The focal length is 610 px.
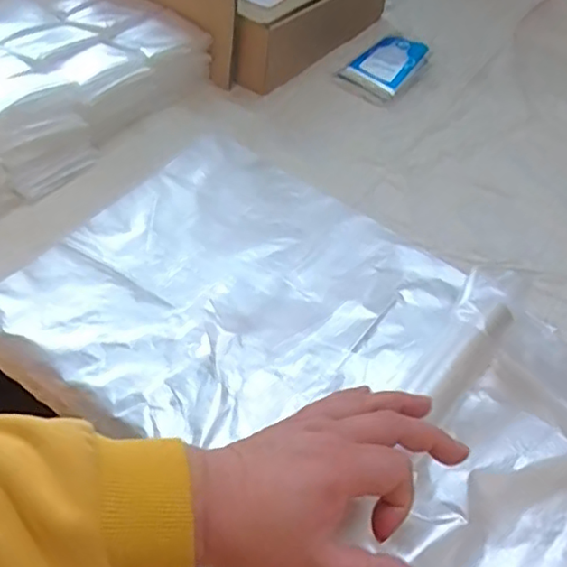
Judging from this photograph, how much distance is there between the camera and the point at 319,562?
0.304 metres

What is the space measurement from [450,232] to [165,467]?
0.361 m

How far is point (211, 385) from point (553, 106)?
0.526 m

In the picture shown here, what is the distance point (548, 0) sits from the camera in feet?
2.783

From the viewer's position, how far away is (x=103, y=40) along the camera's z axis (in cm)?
60.6

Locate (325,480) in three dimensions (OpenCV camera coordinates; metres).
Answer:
(0.022, 0.102, 0.312)

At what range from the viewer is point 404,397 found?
38.2 cm

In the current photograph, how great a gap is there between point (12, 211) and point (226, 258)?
0.192m

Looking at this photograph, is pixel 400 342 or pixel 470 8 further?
pixel 470 8

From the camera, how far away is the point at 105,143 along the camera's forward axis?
0.582m

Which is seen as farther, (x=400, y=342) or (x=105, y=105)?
(x=105, y=105)

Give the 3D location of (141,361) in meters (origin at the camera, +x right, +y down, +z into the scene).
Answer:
(-0.106, 0.058, 0.451)

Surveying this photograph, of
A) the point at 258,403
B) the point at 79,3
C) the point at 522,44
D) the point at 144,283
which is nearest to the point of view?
the point at 258,403

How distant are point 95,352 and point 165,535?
19.2cm

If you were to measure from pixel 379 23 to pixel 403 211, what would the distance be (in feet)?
1.059

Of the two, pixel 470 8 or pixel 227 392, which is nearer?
pixel 227 392

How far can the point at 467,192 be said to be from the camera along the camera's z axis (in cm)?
60.0

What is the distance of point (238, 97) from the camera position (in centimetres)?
66.6

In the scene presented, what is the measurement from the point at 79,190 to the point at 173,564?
0.369m

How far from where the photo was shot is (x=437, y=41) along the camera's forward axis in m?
0.749

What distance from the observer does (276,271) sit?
511 mm

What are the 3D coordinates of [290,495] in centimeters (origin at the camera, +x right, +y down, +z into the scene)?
(0.3, 10.9, 31.1)

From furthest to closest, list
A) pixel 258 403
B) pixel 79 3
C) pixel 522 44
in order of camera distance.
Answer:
pixel 522 44
pixel 79 3
pixel 258 403
